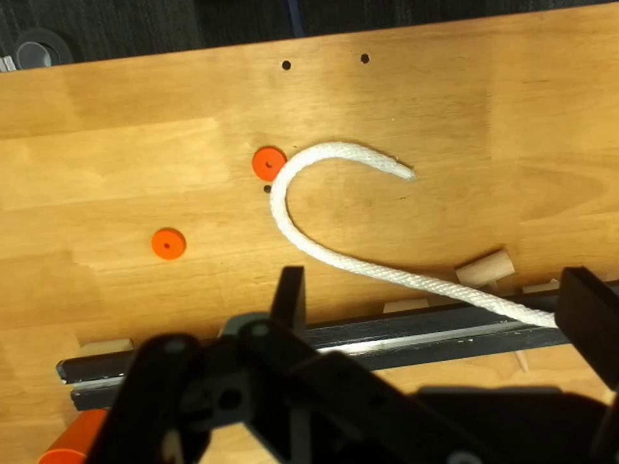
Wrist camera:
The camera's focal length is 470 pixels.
### Guess how far the spot at pixel x=265, y=196 is from the lens. Measure in cm. Return JSON.
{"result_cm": 53.8}

### What's the depth of the spot at pixel x=536, y=254 in this frame (cm)? Return JSON.
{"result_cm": 53.5}

### Along the viewing direction, how far away is the spot at pixel x=595, y=19 (cm)? Return JSON.
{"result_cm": 44.2}

### Which of these two is further from the camera: the spot at pixel x=540, y=246, the spot at pixel x=83, y=55? Return JSON.
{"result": "spot at pixel x=83, y=55"}

### Range to the spot at pixel x=87, y=435 (cm)? Return JSON.
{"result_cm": 61.2}

### what is distance between the spot at pixel x=265, y=196 and the spot at pixel x=87, y=435
Measure in cm. Return JSON.
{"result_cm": 38.0}

### What is the true 3D distance from the spot at pixel x=595, y=19 to the spot at pixel x=207, y=305 (cm)? Return JSON.
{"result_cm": 52.5}

